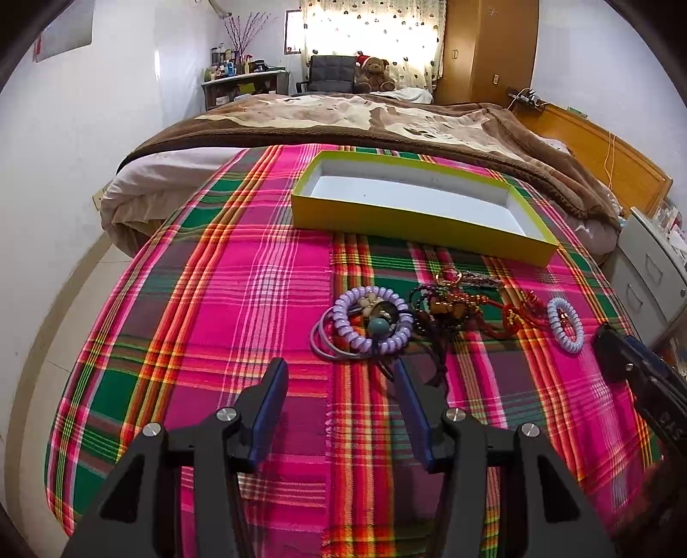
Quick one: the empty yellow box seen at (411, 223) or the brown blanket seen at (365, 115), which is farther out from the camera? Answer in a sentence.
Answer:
The brown blanket is more distant.
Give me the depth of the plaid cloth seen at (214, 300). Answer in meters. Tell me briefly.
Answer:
0.177 m, roughly.
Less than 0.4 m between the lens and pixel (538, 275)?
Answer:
yes
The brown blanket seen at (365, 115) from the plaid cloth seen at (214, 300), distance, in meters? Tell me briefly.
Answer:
Approximately 1.120 m.
